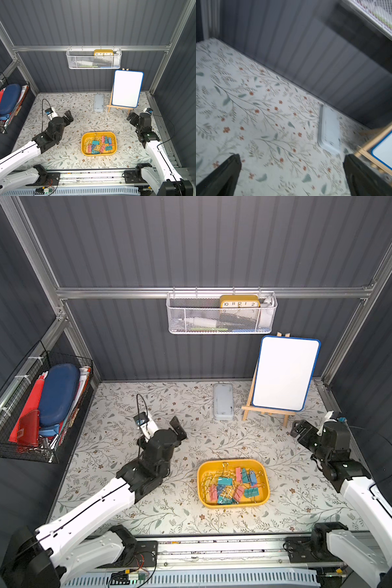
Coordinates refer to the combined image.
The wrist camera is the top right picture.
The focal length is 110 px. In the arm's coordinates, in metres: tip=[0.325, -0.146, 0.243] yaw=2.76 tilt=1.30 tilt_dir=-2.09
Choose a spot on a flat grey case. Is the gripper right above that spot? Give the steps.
Flat grey case: at (329, 130)
Going straight down, the gripper lands at: (244, 194)
Offset right in the picture: about 0.269 m
Offset up in the picture: about 0.194 m
Picture right, in the arm's axes = (cos(yaw), sin(yaw)) = (cos(2.76), sin(2.76)) = (-0.928, 0.372)
Picture up, in the arm's axes = (-sin(yaw), cos(yaw)) = (-0.372, -0.928)
Move = offset right * picture right + offset up * picture up = 0.269 * (-0.928, 0.372) + 0.194 * (-0.372, -0.928) = (-0.322, -0.080) m
New position = tip + move = (0.325, -0.146) + (-0.322, -0.080) = (0.003, -0.226) m
Distance to move = sqrt((-0.322)^2 + (-0.080)^2) = 0.332 m
Lined up (within 0.02 m)? 0.332 >= 0.02, so no
